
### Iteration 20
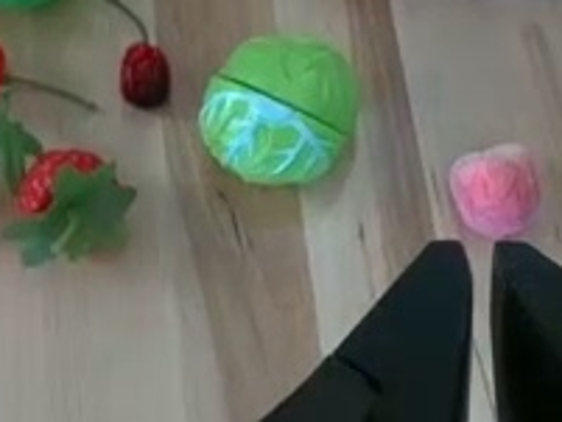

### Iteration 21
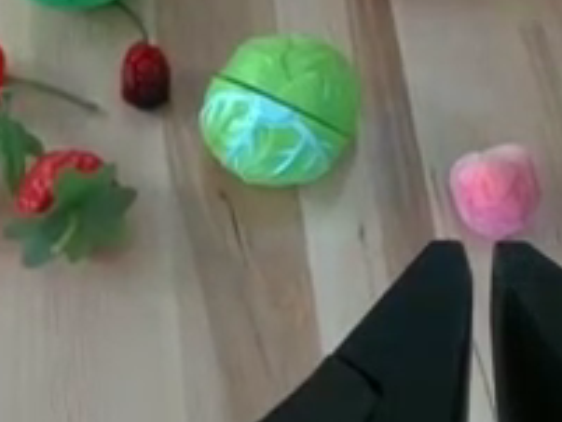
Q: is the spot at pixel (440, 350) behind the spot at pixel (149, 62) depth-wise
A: no
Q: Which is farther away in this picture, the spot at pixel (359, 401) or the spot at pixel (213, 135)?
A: the spot at pixel (213, 135)
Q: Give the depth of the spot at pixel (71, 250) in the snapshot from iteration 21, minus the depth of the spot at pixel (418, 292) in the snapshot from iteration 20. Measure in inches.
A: 8.4 in
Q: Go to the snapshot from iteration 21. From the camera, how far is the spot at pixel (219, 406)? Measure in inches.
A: roughly 11.6 in
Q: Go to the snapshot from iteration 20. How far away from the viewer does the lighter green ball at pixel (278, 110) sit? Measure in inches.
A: roughly 11.2 in
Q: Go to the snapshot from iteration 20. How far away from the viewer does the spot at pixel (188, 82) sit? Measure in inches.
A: roughly 13.0 in
